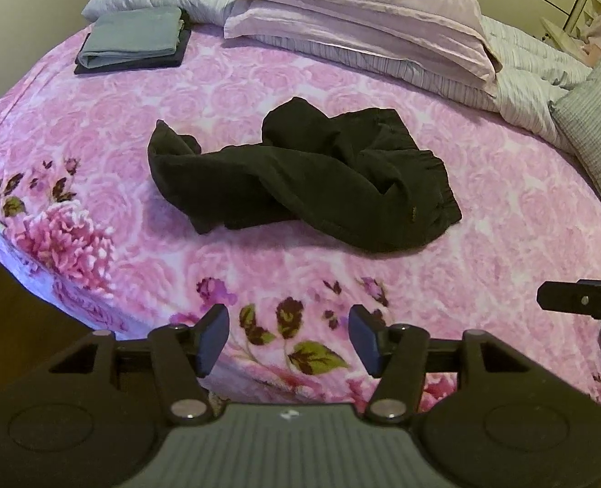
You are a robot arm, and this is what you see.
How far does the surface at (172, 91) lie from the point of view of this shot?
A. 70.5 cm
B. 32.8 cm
A. 70.5 cm
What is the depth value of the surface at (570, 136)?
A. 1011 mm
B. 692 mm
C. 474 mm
B. 692 mm
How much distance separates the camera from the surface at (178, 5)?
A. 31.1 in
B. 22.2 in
A. 31.1 in
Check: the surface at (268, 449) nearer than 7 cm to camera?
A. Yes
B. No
A. Yes
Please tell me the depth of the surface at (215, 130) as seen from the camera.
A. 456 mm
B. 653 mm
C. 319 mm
B. 653 mm
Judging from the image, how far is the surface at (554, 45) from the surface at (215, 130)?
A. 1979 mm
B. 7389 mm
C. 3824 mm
A. 1979 mm
